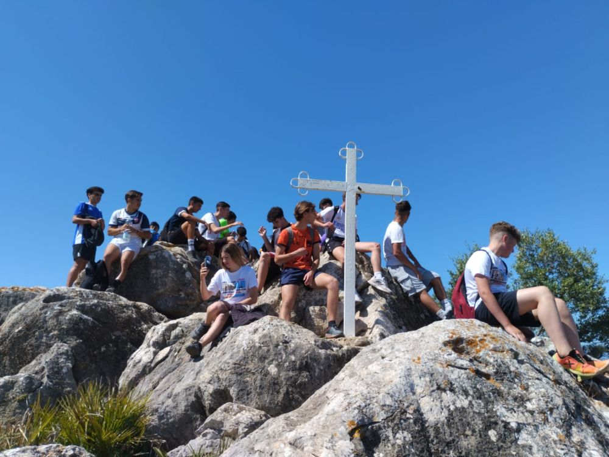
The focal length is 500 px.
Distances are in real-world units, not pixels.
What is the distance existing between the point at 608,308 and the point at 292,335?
22.9 metres

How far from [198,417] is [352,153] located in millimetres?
4446

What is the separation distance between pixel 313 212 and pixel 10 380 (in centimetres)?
489

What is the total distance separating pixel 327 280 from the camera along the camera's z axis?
24.4 ft

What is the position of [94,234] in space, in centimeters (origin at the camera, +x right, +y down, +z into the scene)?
(-418, 11, 999)

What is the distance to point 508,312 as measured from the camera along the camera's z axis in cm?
516

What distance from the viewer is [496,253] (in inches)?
219

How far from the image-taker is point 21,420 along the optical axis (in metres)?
6.27

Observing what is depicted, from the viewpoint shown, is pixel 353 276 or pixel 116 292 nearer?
pixel 353 276

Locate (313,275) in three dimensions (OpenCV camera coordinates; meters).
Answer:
(0.14, 0.73, 7.75)

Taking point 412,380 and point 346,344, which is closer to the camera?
point 412,380

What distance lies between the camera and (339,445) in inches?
117

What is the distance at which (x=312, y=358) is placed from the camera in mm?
5723

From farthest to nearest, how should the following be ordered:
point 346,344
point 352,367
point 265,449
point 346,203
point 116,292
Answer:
point 116,292, point 346,203, point 346,344, point 352,367, point 265,449

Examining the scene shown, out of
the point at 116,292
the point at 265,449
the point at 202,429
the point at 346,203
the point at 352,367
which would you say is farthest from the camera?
the point at 116,292

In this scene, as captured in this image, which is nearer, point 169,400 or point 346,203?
point 169,400

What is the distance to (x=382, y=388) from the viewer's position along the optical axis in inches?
130

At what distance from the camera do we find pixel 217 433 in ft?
16.3

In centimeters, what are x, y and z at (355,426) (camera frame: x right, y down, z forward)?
(31, 120, 305)

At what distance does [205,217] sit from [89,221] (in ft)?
8.50

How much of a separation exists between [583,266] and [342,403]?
24407 mm

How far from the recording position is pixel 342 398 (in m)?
3.29

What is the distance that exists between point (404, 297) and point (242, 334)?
3600 millimetres
